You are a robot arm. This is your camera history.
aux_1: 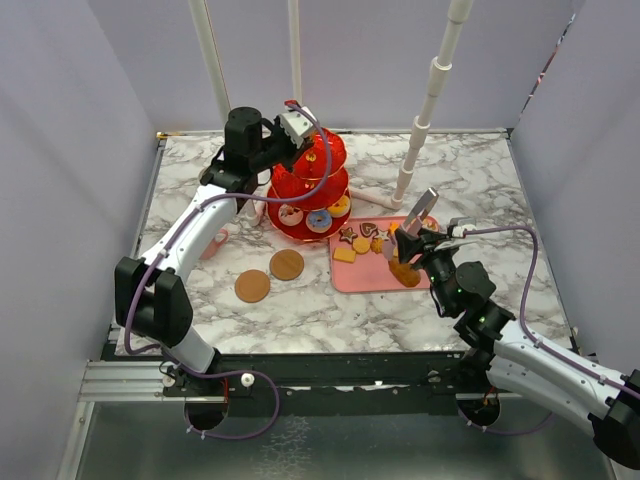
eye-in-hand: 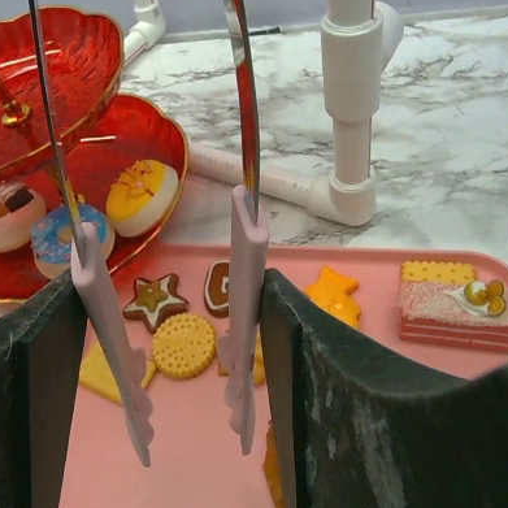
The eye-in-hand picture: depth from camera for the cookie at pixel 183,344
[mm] 360
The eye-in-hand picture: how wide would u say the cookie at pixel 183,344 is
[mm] 47
